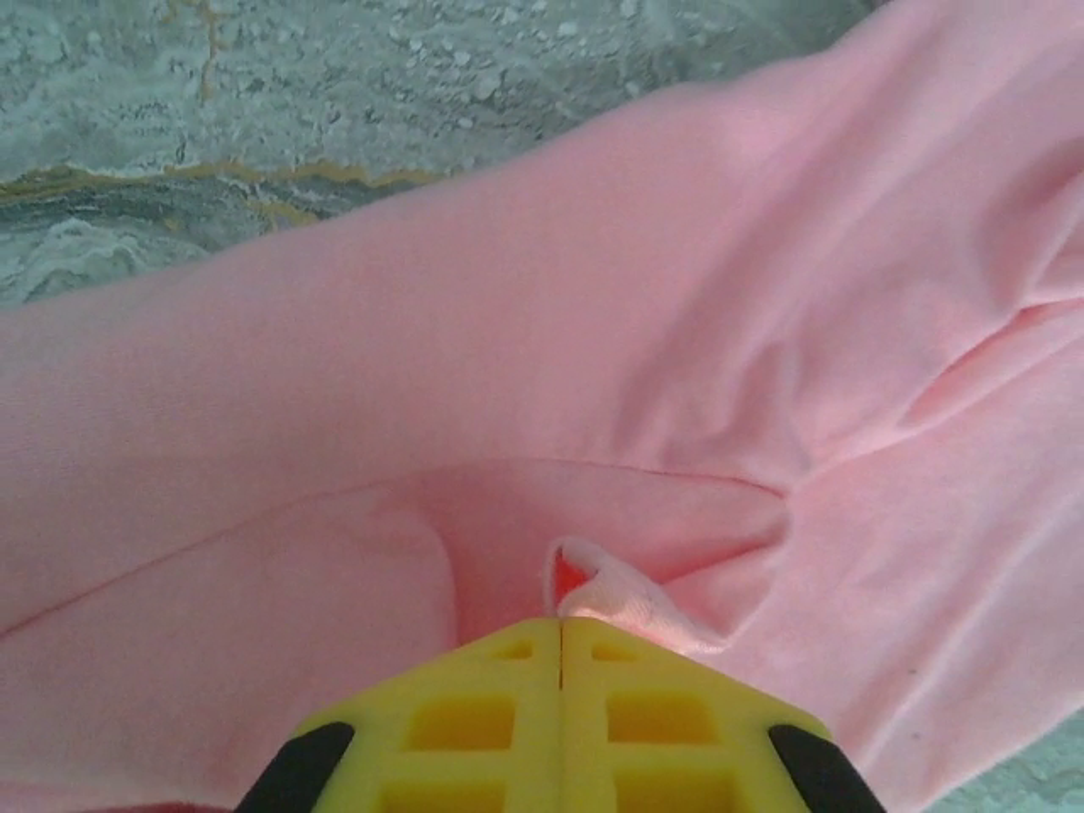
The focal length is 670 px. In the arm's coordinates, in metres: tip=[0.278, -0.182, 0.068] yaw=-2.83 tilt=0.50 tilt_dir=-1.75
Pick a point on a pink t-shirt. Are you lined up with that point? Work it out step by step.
Pink t-shirt: pixel (630, 597)
Where the gripper would land: (508, 582)
Gap right in the picture ≈ 0.019 m
Gap up in the picture ≈ 0.000 m
Picture right, in the arm's axes = (cos(yaw), sin(yaw)) = (cos(-2.83), sin(-2.83)) = (-0.952, -0.307)
Picture up, in the arm's axes = (-sin(yaw), cos(yaw)) = (0.307, -0.952)
Move = gap right × picture right + gap up × picture up = 0.019 × (-0.952, -0.307) + 0.000 × (0.307, -0.952) = (-0.018, -0.006) m
New position = tip + move = (0.278, -0.182) + (-0.018, -0.006) = (0.260, -0.188) m
Distance to move = √((-0.018)² + (-0.006)²) = 0.019 m
Lined up (within 0.02 m)? 0.019 < 0.02, so yes
